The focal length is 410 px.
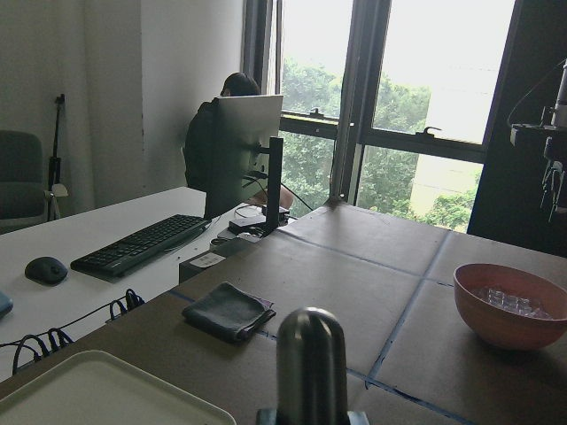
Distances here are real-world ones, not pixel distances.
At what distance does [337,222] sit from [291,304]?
1.650 feet

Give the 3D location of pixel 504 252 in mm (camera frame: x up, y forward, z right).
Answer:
(-105, 1135, 608)

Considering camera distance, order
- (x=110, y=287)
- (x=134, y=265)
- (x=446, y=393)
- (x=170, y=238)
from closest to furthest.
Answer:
(x=446, y=393) → (x=110, y=287) → (x=134, y=265) → (x=170, y=238)

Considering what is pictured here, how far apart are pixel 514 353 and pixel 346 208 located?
757 millimetres

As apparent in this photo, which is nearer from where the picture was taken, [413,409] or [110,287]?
[413,409]

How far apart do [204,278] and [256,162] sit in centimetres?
53.1

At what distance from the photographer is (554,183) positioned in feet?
2.482

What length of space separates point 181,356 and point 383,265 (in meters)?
0.546

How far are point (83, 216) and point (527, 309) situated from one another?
1281 mm

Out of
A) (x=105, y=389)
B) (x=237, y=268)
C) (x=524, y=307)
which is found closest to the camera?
(x=105, y=389)

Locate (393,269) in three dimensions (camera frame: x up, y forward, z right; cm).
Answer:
(-12.9, 97.0, 25.8)

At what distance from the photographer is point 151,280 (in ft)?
3.316

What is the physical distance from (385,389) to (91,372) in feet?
1.354

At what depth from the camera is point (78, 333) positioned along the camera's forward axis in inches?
31.09

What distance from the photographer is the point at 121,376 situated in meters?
0.563

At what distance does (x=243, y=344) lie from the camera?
656 millimetres

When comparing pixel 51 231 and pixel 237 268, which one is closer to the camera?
pixel 237 268

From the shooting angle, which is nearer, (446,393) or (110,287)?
(446,393)

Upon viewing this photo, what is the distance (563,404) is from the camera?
0.591 meters

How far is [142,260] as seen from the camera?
3.563 feet

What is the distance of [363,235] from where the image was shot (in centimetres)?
115.8

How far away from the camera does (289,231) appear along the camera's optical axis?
44.69 inches

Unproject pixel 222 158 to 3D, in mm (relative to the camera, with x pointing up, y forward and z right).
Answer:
(142, 1045, -155)
